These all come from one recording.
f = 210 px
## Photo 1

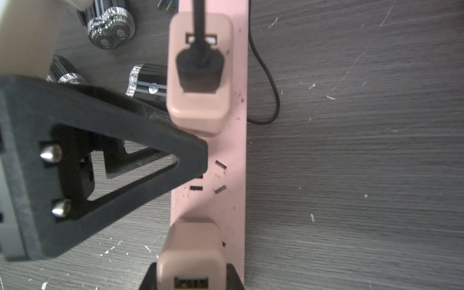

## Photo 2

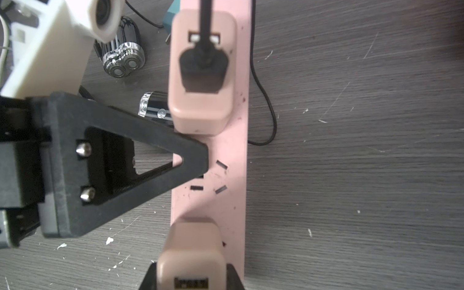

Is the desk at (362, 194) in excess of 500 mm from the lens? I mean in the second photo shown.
No
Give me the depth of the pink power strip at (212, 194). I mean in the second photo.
Approximately 108 mm
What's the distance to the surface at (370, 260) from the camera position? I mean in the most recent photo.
Approximately 180 mm
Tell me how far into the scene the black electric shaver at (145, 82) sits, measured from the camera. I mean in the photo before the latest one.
Approximately 190 mm
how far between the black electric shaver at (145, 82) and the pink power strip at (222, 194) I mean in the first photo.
Approximately 139 mm
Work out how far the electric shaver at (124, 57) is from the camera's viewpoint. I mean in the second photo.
Approximately 242 mm
